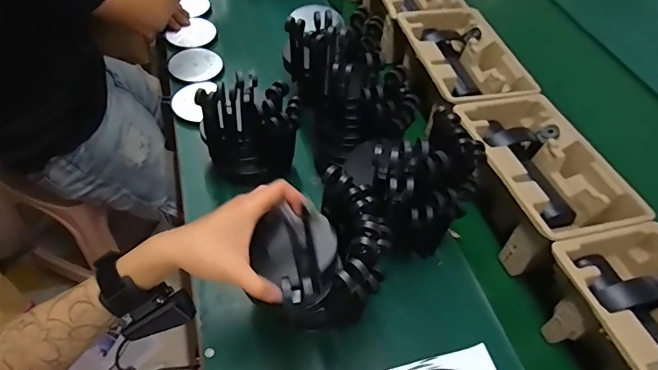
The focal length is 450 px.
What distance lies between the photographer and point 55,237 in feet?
4.438

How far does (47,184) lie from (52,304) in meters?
0.607

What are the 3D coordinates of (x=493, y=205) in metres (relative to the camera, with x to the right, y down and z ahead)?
(0.214, 0.028, 0.618)

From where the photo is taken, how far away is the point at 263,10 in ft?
3.076

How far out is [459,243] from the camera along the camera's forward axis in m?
0.630

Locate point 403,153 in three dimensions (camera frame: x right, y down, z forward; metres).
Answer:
(0.066, -0.028, 0.423)

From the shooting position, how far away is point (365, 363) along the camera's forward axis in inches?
18.88

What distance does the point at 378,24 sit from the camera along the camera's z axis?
67.4 cm

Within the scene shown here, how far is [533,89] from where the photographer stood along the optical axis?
67.9 cm

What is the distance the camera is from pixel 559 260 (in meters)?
0.497

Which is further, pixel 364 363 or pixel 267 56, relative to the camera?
pixel 267 56

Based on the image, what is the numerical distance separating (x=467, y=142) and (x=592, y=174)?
0.204m

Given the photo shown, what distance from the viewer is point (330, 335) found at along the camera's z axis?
1.648 ft

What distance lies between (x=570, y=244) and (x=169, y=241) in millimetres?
414

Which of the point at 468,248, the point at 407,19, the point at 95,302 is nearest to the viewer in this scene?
the point at 95,302

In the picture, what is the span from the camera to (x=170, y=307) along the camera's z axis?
0.409 metres

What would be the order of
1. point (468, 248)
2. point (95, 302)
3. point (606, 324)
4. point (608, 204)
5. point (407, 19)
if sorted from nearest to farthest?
point (95, 302), point (606, 324), point (608, 204), point (468, 248), point (407, 19)

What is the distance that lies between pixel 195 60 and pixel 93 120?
0.870ft

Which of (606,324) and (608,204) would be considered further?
(608,204)

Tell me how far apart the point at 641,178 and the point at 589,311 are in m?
0.543

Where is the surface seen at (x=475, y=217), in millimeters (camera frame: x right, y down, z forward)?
(195, 45, 629)

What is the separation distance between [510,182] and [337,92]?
0.235m

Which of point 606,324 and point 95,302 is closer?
point 95,302
